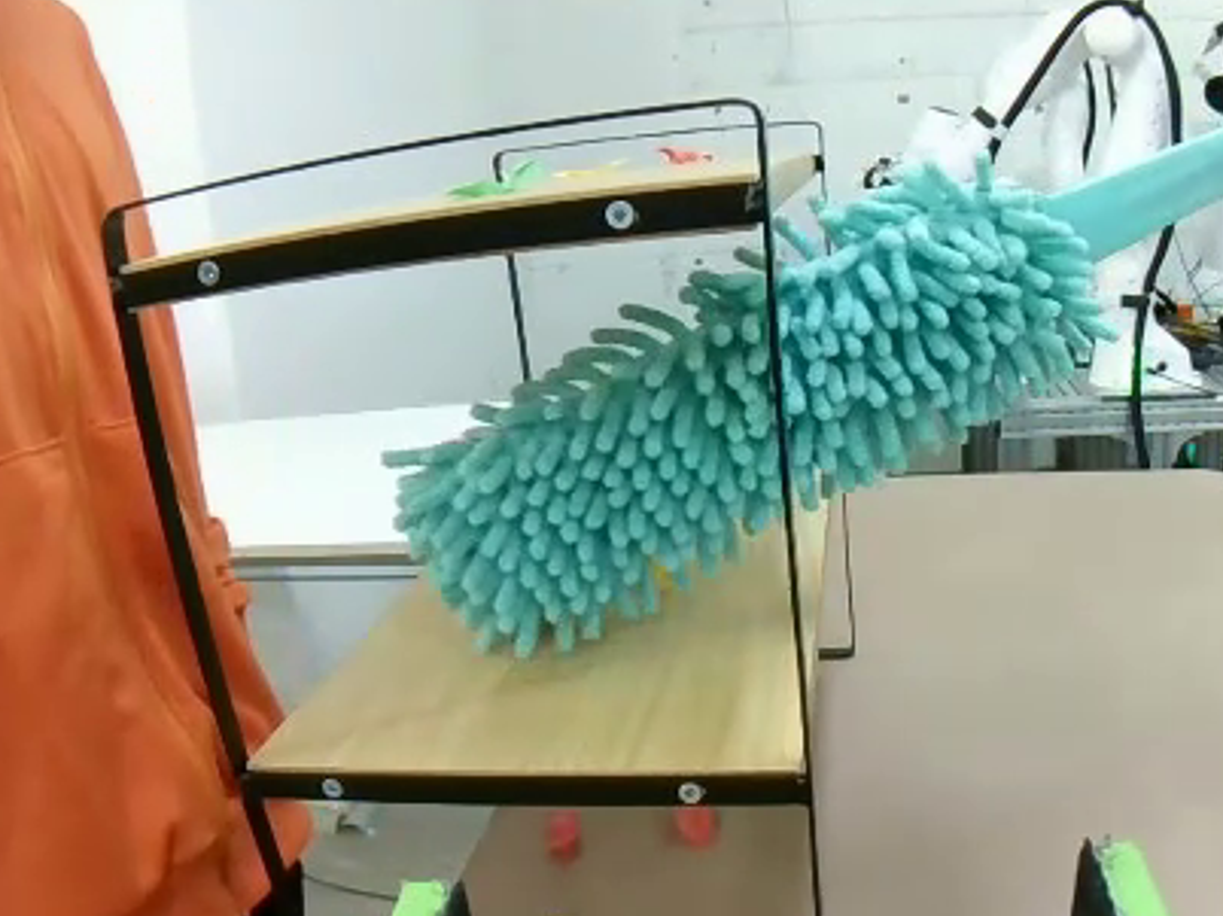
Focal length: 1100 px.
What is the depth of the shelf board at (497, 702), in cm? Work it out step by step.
Actual size ≈ 19.8 cm
Endpoints: (270, 737), (791, 657)
Apparent size = sqrt((791 - 270)^2 + (737 - 657)^2) = 527 px
Distance from the camera = focal length * actual size / apparent size = 1100 * 19.8 / 527 = 41.3 cm
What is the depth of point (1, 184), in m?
0.458
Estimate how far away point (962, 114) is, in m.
3.270
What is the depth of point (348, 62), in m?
2.351
